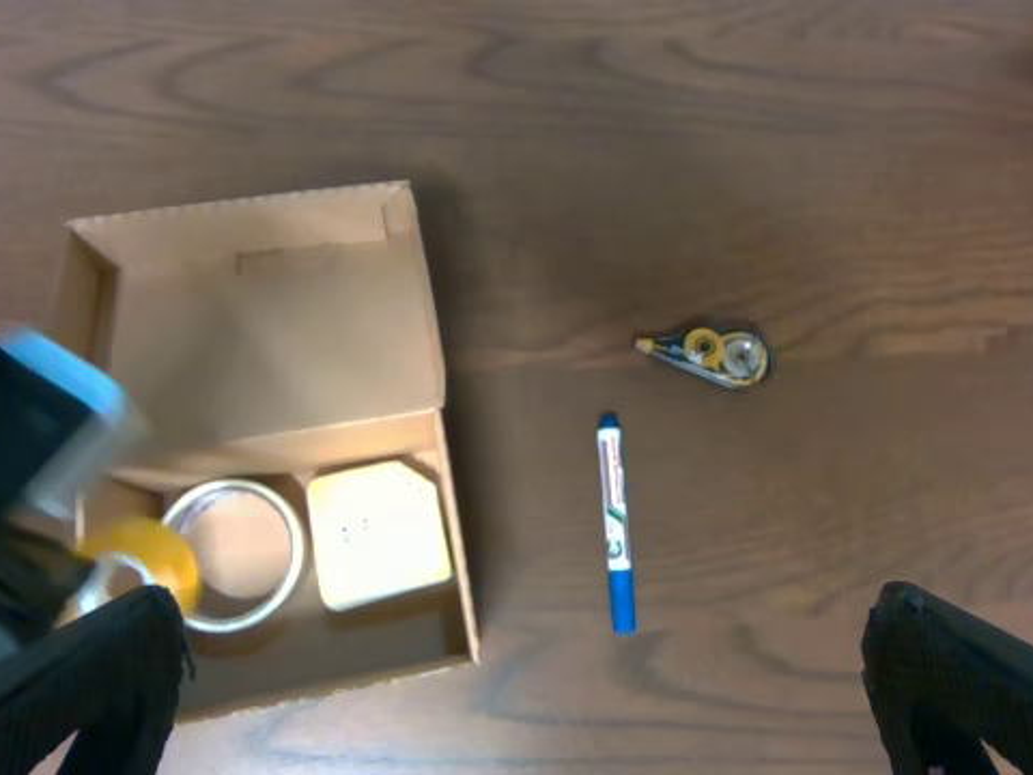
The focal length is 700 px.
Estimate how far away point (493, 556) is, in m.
0.458
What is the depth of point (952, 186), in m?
0.565
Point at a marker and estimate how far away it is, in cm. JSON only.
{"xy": [607, 429], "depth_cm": 47.3}
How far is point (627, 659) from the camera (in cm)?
44.6
